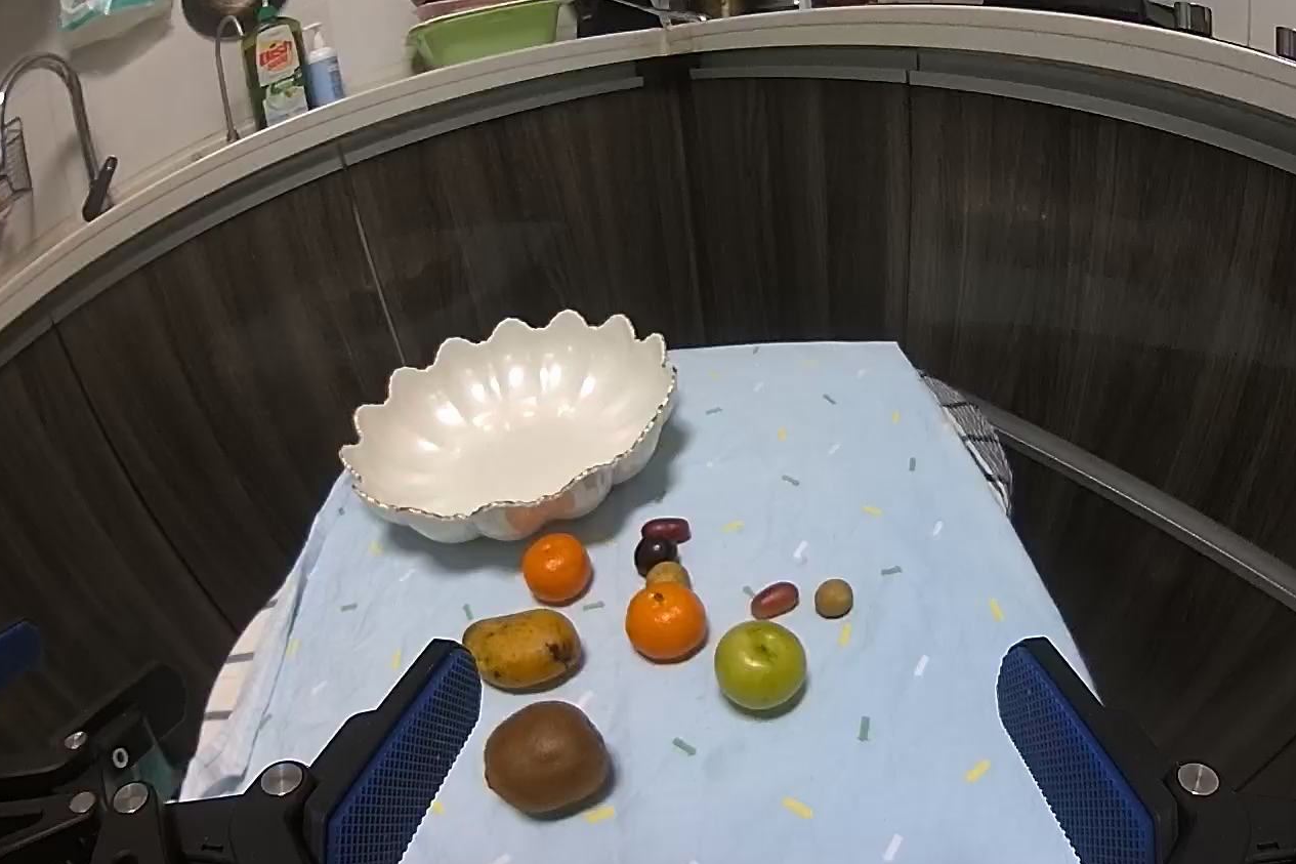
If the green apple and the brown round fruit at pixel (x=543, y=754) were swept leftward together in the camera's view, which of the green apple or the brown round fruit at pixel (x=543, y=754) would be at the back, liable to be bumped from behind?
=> the green apple
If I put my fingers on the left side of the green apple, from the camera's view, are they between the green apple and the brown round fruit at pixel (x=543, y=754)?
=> yes
